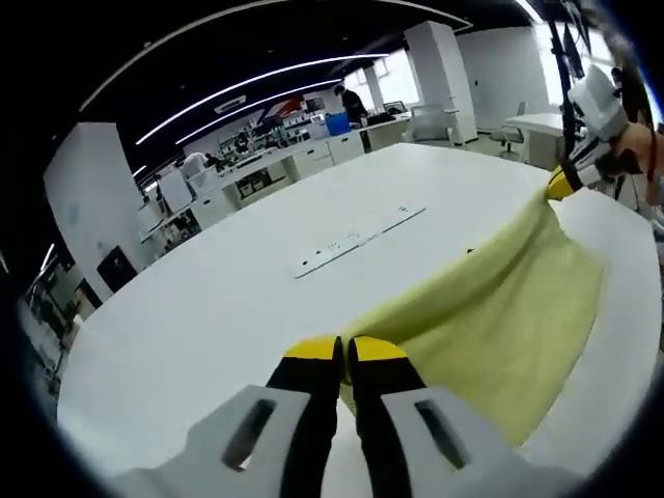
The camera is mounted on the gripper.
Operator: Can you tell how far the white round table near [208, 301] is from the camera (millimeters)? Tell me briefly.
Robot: The distance from the camera to the white round table near [208, 301] is 400 millimeters.
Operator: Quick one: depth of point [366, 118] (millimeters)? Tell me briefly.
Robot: The estimated depth of point [366, 118] from the camera is 2264 millimeters.
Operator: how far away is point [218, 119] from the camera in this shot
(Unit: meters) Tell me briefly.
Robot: Point [218, 119] sits 4.549 meters from the camera.
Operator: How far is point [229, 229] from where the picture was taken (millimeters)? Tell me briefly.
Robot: The distance from the camera to point [229, 229] is 687 millimeters.
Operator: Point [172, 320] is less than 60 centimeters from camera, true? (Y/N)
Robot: Y
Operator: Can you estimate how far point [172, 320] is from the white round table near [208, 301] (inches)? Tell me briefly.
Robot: The white round table near [208, 301] and point [172, 320] are 4.8 inches apart.
